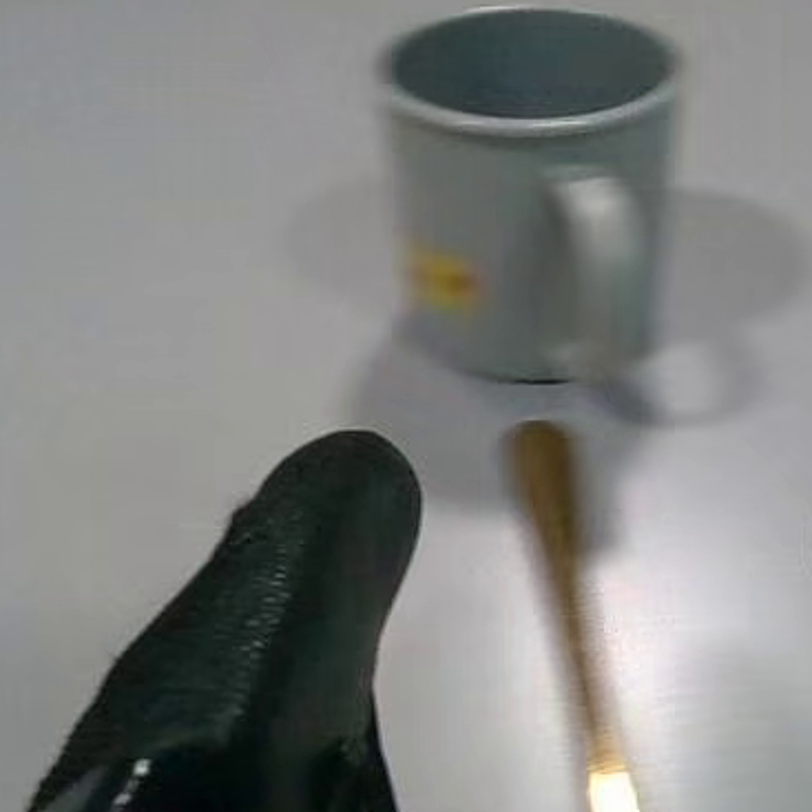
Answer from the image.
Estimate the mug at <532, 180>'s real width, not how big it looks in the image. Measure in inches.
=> 3 inches
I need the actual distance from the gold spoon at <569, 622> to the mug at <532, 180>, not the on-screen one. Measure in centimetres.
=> 10 centimetres
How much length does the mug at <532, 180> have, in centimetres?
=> 11 centimetres
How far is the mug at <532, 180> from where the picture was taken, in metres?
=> 0.21 metres
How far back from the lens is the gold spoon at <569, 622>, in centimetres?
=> 20 centimetres
